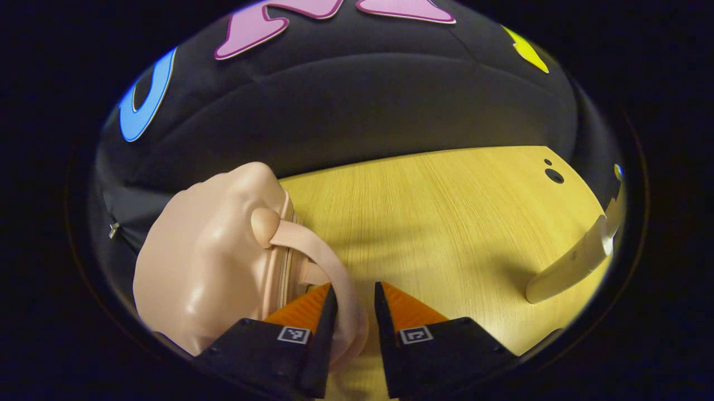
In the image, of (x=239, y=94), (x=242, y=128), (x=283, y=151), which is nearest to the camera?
(x=239, y=94)

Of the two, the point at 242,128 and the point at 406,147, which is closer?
the point at 242,128

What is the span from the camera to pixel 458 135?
0.934 ft

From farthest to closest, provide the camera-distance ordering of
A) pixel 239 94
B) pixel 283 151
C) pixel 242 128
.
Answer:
1. pixel 283 151
2. pixel 242 128
3. pixel 239 94

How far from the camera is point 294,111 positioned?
0.232m

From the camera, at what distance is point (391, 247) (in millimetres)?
231

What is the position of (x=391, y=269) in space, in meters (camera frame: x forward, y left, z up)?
(0.207, -0.045, -0.093)

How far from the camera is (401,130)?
0.927 ft

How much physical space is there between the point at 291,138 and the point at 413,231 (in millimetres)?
268

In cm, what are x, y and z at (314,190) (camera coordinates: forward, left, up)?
(35.7, 8.3, 3.3)

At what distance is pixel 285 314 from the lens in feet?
0.261

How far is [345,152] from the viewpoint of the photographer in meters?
0.332

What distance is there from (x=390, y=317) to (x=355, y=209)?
226mm

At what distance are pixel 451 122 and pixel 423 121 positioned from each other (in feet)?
0.190

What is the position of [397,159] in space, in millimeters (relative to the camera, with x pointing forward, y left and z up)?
(358, -89, 107)

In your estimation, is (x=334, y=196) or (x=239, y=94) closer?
(x=239, y=94)

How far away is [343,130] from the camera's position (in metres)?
0.279

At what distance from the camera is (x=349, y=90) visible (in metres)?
0.209

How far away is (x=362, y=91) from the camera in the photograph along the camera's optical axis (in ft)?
0.694

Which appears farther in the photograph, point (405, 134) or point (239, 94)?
point (405, 134)

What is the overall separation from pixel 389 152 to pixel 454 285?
0.937 feet

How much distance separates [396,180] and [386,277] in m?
0.196

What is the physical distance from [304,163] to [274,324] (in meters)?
0.341
